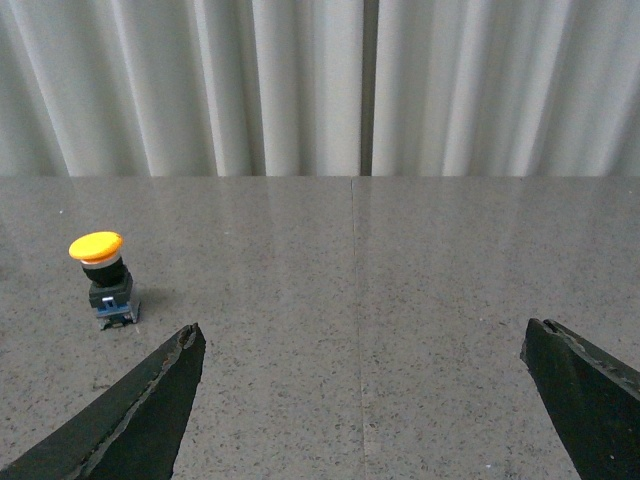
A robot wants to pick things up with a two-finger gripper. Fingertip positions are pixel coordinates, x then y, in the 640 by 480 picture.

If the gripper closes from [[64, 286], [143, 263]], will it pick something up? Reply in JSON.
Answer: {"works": true}

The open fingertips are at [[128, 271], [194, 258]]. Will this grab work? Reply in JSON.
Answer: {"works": false, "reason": "finger_hits_object"}

